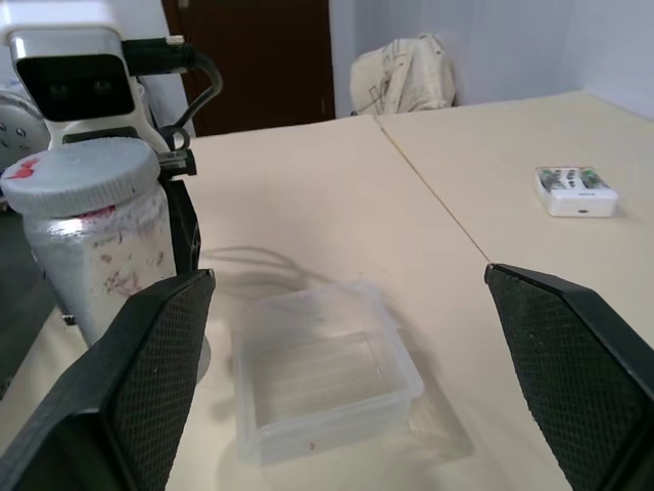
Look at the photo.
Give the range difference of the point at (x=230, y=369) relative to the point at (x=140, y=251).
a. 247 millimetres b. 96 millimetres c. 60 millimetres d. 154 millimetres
d
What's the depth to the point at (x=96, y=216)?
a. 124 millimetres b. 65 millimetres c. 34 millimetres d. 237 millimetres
a
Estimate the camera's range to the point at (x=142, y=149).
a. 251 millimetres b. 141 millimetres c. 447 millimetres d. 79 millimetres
b
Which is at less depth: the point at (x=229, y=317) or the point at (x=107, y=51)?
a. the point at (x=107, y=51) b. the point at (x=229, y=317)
a
